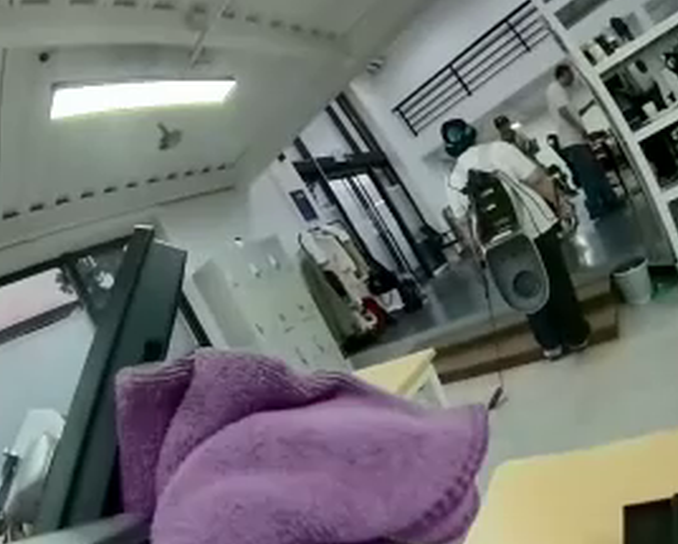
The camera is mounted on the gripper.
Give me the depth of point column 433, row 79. 785.4 cm.
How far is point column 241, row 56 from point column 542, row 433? 297.9 cm.
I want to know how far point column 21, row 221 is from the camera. 237.2 cm.
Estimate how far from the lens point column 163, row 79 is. 181.6 cm.
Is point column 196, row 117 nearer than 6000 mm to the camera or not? Yes.
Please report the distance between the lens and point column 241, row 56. 261.7 cm.
